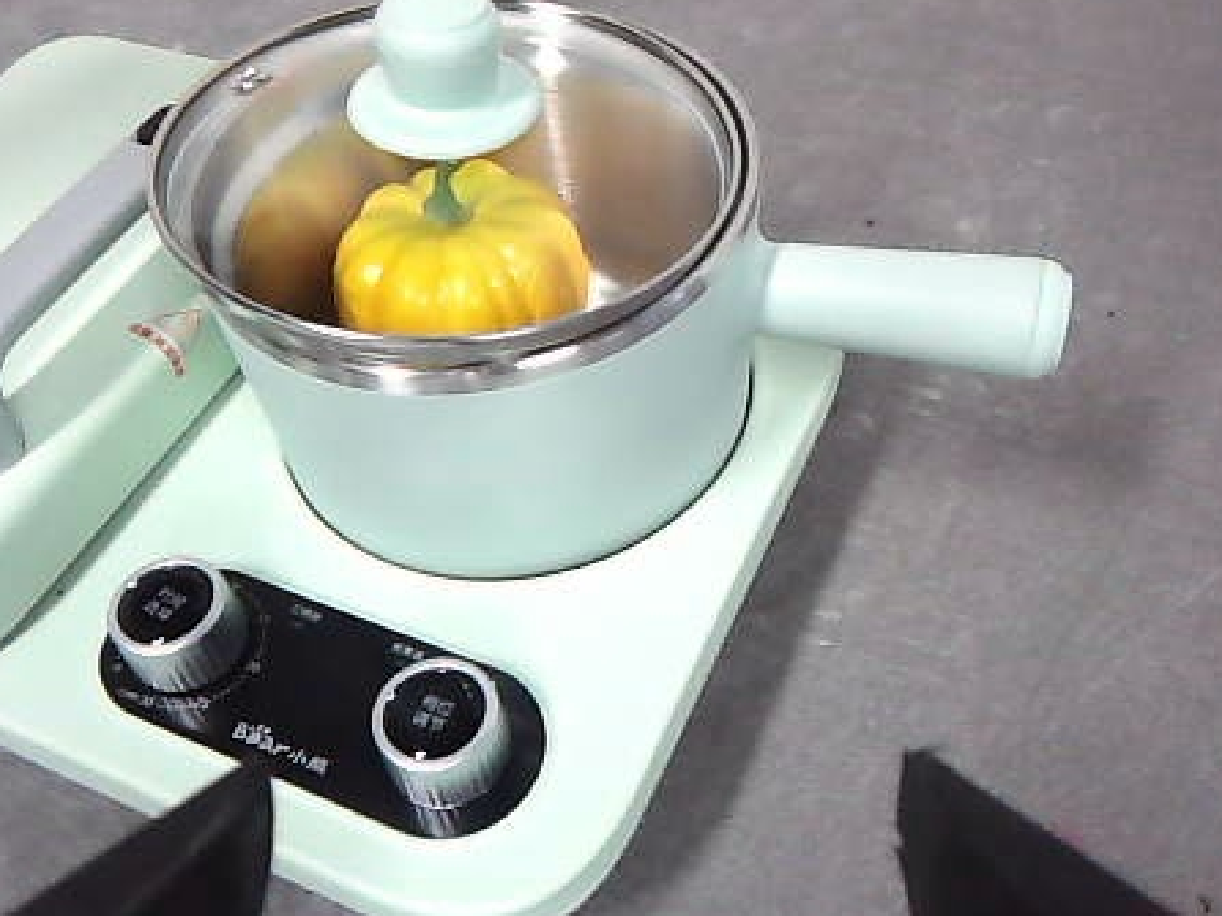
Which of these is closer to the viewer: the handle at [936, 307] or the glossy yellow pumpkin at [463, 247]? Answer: handle
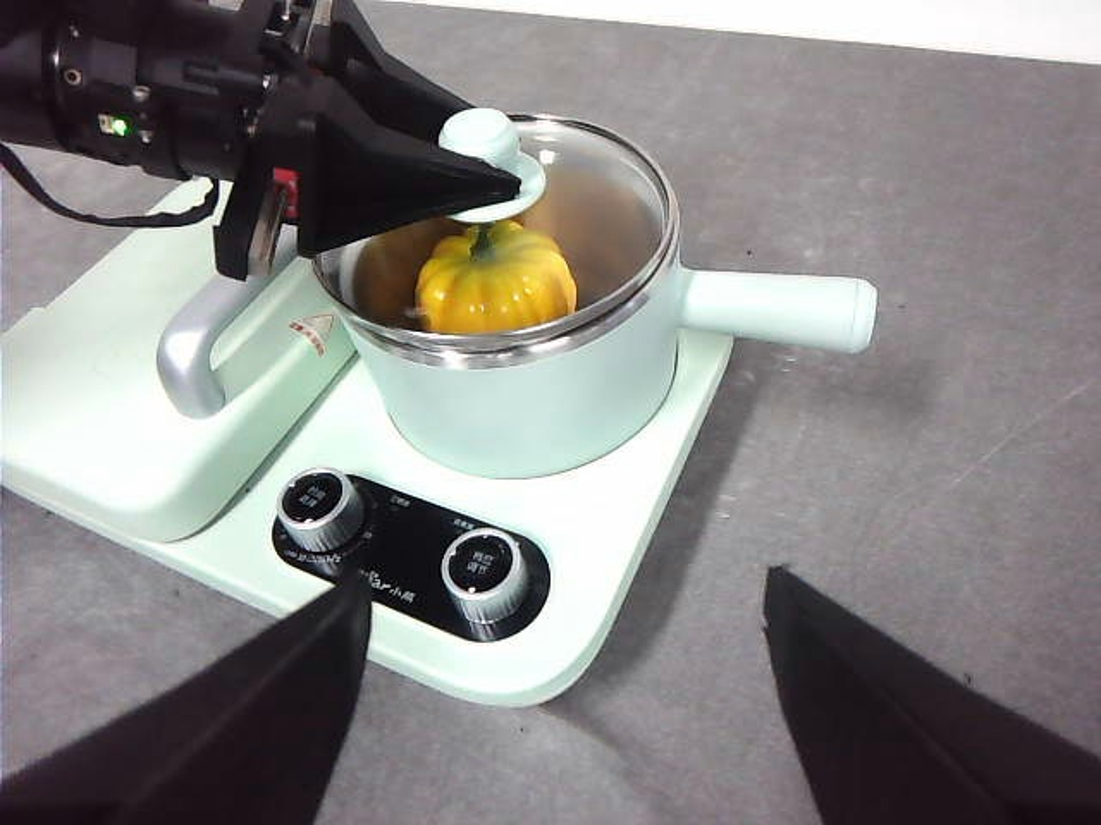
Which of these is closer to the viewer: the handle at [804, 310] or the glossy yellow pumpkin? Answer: handle
